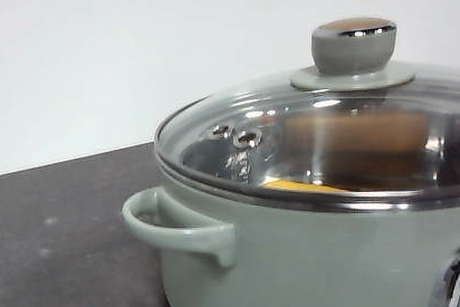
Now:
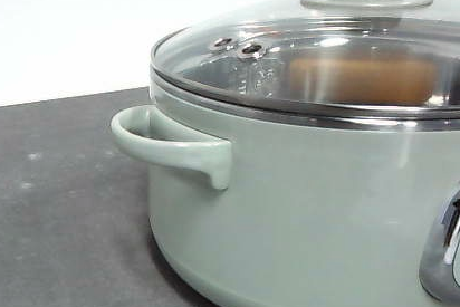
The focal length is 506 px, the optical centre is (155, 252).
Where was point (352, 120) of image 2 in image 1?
[345, 204]
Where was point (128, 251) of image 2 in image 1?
out of view
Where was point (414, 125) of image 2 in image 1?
[407, 206]
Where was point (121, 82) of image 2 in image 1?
[128, 139]
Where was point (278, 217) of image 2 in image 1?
[284, 291]
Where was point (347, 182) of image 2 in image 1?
[346, 259]
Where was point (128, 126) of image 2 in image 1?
[138, 210]
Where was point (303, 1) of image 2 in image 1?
[293, 83]
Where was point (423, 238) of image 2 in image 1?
[424, 306]
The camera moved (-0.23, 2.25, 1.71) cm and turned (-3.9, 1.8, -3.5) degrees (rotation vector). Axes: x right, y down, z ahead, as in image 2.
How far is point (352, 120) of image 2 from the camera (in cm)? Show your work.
In image 1: (345, 204)
Lens distortion: small
With the camera's turn undone = (345, 204) rotated by (3.9, -1.8, 3.5) degrees = (332, 181)
Shift in y = 181 - 120 = 61 px
Pixels from centre = 181 - 252 = -71 px
Depth = (focal length * move down - pixels from centre * move ahead) / shift = (506 * 2.25 - (-71) * 1.71) / 61 = (1138.5 - (-121.41)) / 61 = 1259.91 / 61 = 20.7 cm
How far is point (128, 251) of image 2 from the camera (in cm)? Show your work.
In image 1: out of view, so can't triangulate
Depth by eye: about 38.0 cm
